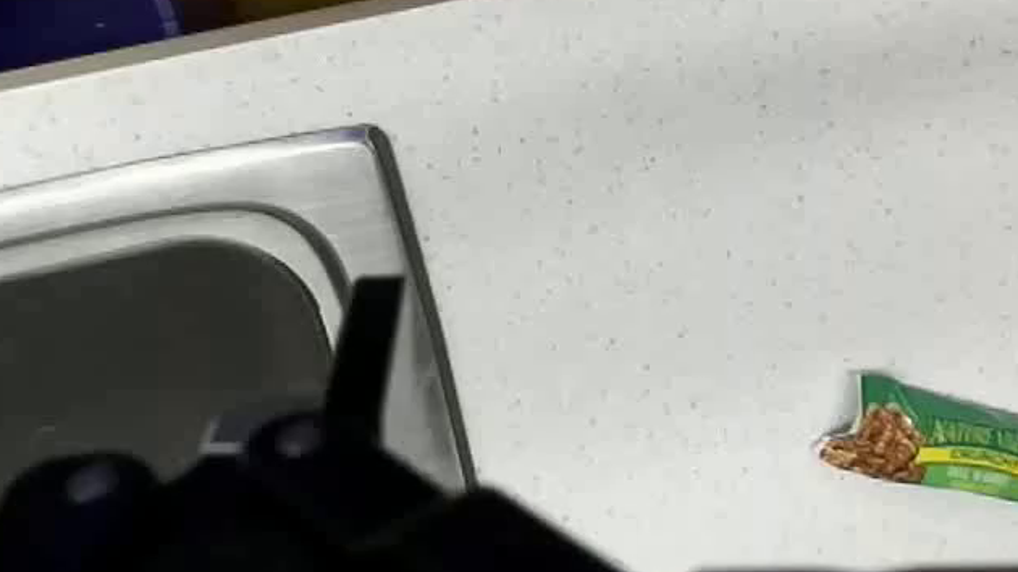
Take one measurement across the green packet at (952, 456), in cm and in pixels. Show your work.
Real size ≈ 4.4 cm
Opposite edges: (945, 487), (967, 402)
Size in the image = √((967 - 945)² + (487 - 402)²) = 88 px
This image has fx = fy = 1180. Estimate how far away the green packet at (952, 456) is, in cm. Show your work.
Depth = focal length × real size / size in the image = 1180 × 4.4 / 88 = 59.0 cm
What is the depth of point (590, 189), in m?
0.508
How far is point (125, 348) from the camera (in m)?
0.523
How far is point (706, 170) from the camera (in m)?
0.510
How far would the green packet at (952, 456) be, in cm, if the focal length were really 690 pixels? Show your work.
Depth = focal length × real size / size in the image = 690 × 4.4 / 88 = 34.5 cm
